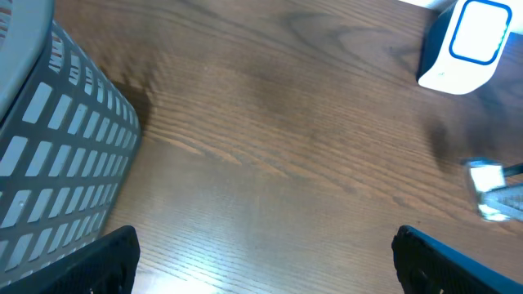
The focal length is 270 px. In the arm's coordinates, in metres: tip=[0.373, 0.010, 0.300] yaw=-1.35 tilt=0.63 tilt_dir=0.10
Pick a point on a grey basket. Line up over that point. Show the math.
Grey basket: pixel (69, 126)
Spot straight below the gripper: (244, 204)
Gap right in the image ≈ -0.142 m
Gap up in the image ≈ 0.066 m
Image right, in the arm's axes = (cos(yaw), sin(yaw)) = (cos(-1.35), sin(-1.35)) = (0.219, -0.976)
Image up, in the arm's axes = (-sin(yaw), cos(yaw)) = (0.976, 0.219)
Move = gap right · image right + gap up · image up = -0.142 · (0.219, -0.976) + 0.066 · (0.976, 0.219) = (0.033, 0.153) m
New position = tip + move = (0.373, 0.010) + (0.033, 0.153) = (0.406, 0.163) m
Length of the move = √(0.033² + 0.153²) = 0.157 m
Lined up before the move (within 0.02 m)? 0.157 ≥ 0.02, so no
